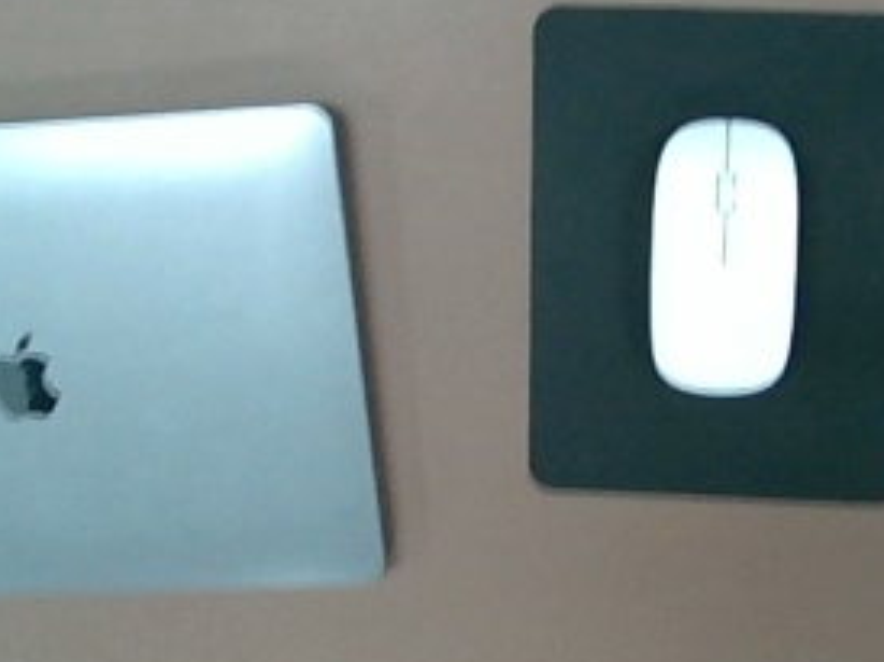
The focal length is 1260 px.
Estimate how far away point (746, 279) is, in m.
0.505
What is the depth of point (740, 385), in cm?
52.2
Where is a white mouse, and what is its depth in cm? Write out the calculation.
Location: (721, 289)
Edges: (719, 396), (728, 121)
Apparent size = sqrt((728 - 719)^2 + (396 - 121)^2) = 275 px
Real size: about 11.3 cm
Distance = focal length * real size / apparent size = 1260 * 11.3 / 275 = 51.8 cm
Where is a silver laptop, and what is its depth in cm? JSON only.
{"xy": [4, 360], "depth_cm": 54.4}
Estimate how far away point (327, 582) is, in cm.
56.5
